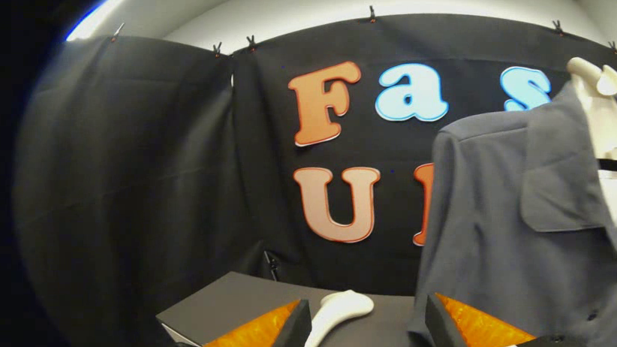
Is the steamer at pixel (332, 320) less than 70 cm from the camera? yes
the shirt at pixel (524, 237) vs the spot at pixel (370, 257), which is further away The spot at pixel (370, 257), it's more distant.
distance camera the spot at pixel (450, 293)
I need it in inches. That's 7 in.
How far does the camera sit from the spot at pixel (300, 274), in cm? The depth is 107 cm.
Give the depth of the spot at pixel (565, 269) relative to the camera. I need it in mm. Close to 115 mm.
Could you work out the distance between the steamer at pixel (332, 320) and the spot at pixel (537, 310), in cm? Roughly 33 cm.
